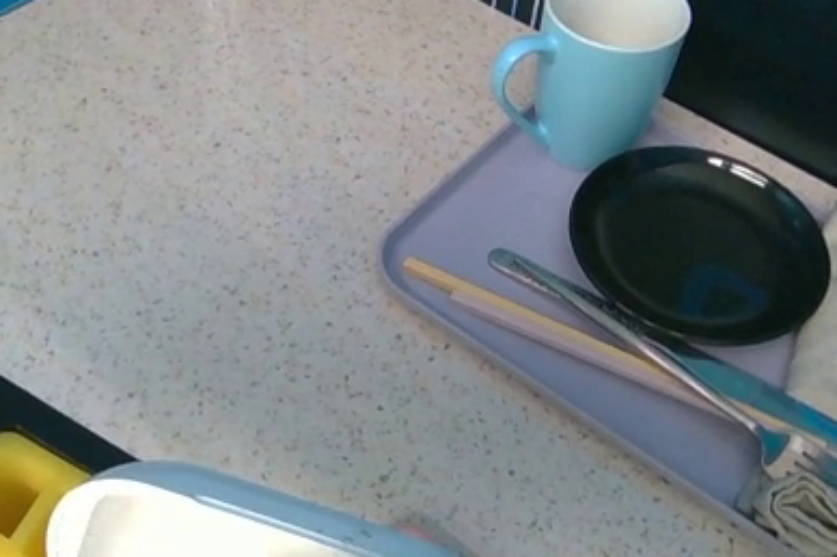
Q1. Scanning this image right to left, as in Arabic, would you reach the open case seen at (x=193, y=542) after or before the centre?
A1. after

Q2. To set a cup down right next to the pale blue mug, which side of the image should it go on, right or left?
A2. right

